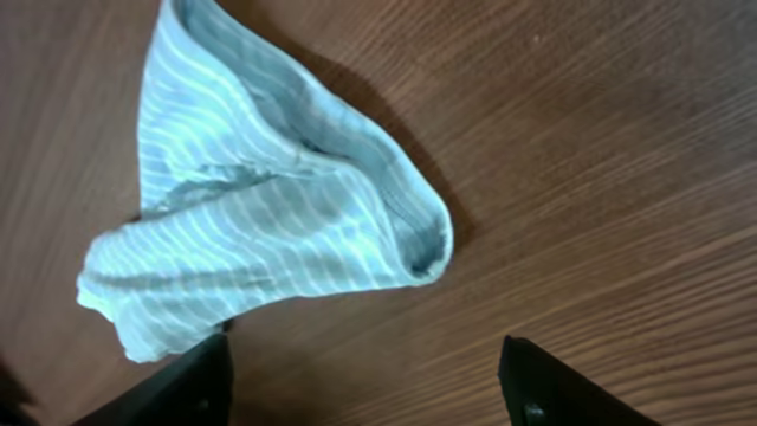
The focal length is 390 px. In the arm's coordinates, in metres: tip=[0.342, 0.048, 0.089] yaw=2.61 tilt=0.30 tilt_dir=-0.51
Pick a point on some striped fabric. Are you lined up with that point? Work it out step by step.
Striped fabric: pixel (296, 211)
Where the gripper would land: (435, 207)
Offset right in the picture ≈ -0.064 m
Offset up in the picture ≈ -0.006 m
Picture right, in the arm's axes = (cos(yaw), sin(yaw)) = (cos(2.61), sin(2.61)) = (-0.862, 0.507)
Picture up, in the arm's axes = (-sin(yaw), cos(yaw)) = (-0.507, -0.862)
Move = offset right × picture right + offset up × picture up = -0.064 × (-0.862, 0.507) + (-0.006) × (-0.507, -0.862) = (0.058, -0.027) m
New position = tip + move = (0.342, 0.048) + (0.058, -0.027) = (0.400, 0.021) m
Length of the move = √(0.058² + (-0.027)²) = 0.064 m
Lined up (within 0.02 m)? 0.064 ≥ 0.02, so no
